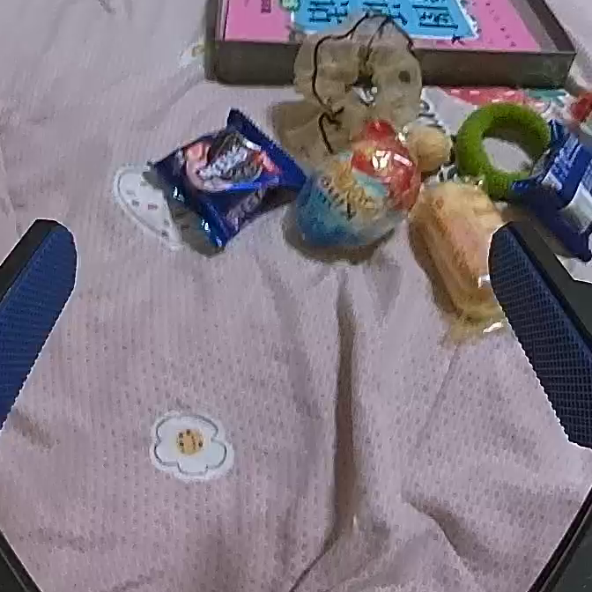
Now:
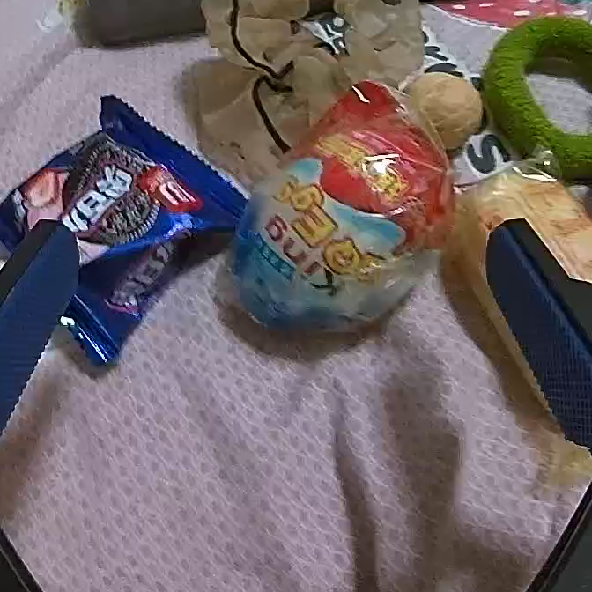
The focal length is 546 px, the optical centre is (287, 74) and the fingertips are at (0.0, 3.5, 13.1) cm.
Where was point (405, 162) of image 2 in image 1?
[395, 158]
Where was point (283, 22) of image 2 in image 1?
[341, 84]
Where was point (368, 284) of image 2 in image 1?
[367, 215]
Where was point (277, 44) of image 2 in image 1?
[336, 96]
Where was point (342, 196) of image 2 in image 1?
[360, 168]
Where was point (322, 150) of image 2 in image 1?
[354, 147]
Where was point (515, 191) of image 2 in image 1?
[456, 190]
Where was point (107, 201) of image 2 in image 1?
[232, 162]
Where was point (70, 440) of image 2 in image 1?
[190, 285]
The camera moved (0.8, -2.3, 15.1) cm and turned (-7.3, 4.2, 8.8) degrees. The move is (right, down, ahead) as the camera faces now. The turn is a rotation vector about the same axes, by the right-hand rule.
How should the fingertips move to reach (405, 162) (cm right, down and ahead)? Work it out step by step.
Match in image 1: (395, 158)
Lens distortion: small
Without the rotation = (395, 158) rotated by (7.3, -4.2, -8.8) degrees = (359, 73)
Disparity in y = 73 - 162 = -89 px
Pixels from centre = 73 - 74 = -1 px
Depth = (focal length * move down - pixels from centre * move ahead) / disparity = (546 * (-2.3) - (-1) * 15.1) / (-89) = (-1255.8 - (-15.1)) / (-89) = -1240.7 / (-89) = 13.9 cm
Right of the camera = (x - centre x) * depth / focal length = (405 - 287) * 13.9 / 546 = 3.0 cm
Down from the camera = (y - centre y) * depth / focal length = (162 - 74) * 13.9 / 546 = 2.2 cm
Offset = (right, down, depth) - fingertips = (3.0, 2.2, 13.9) - (0.0, 3.5, 13.1) = (3.0, -1.3, 0.8) cm
Would the fingertips close on that exact spot? maybe
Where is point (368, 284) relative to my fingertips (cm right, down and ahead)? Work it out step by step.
Match in image 1: (367, 215)
Lens distortion: noticeable, but triangulation still works here
Without the rotation = (367, 215) rotated by (7.3, -4.2, -8.8) degrees = (340, 132)
Disparity in y = 132 - 284 = -152 px
Pixels from centre = 132 - 74 = 58 px
Depth = (focal length * move down - pixels from centre * move ahead) / disparity = (546 * (-2.3) - 58 * 15.1) / (-152) = (-1255.8 - 875.8) / (-152) = -2131.6 / (-152) = 14.0 cm
Right of the camera ~ 2.2 cm
Down from the camera ~ 5.7 cm
Offset = (right, down, depth) - fingertips = (2.2, 5.7, 14.0) - (0.0, 3.5, 13.1) = (2.2, 2.2, 0.9) cm
Would the fingertips close on that exact spot? no
